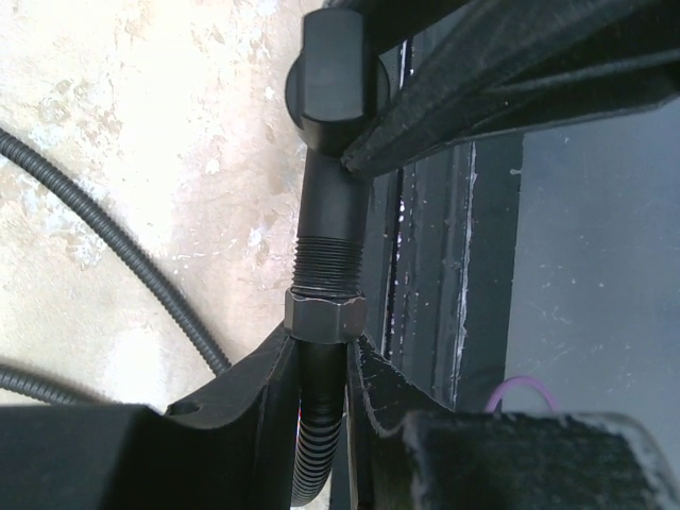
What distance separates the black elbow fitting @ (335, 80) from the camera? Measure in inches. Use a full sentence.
The black elbow fitting @ (335, 80) appears at a camera distance of 3.5 inches.
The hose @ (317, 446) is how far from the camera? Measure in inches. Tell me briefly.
Measured from the camera, the hose @ (317, 446) is 4.9 inches away.
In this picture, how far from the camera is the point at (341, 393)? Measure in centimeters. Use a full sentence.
The point at (341, 393) has a depth from the camera of 12.2 centimeters.
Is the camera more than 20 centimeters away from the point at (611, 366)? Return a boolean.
True
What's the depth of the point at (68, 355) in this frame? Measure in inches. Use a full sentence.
The distance between the lens and the point at (68, 355) is 10.8 inches.
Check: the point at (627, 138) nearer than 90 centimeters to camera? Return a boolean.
True
